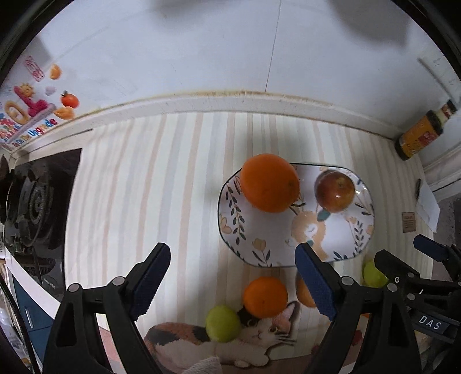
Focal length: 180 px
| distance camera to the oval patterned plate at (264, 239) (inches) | 10.0 |
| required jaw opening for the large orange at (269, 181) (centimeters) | 7.5 |
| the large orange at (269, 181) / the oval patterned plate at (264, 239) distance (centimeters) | 9.6 |
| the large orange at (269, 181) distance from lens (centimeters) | 20.4 |
